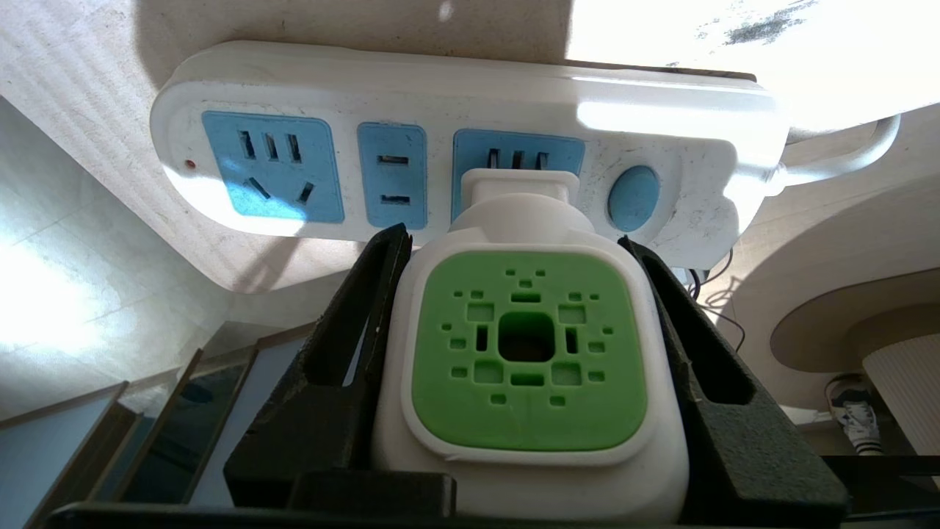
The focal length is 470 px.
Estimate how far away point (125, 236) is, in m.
1.32
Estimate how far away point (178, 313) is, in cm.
154.4
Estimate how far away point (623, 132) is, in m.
0.13
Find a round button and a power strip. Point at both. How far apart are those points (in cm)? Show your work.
Round button: pixel (631, 200), depth ~ 14.4 cm
Power strip: pixel (321, 140), depth ~ 13.8 cm
Difference in the image plane ~ 9.4 cm
Depth difference = 14.4 - 13.8 = 0.6 cm
Straight-line distance = sqrt(difference in the image plane**2 + depth difference**2) = sqrt(9.4**2 + 0.6**2) = 9.4 cm
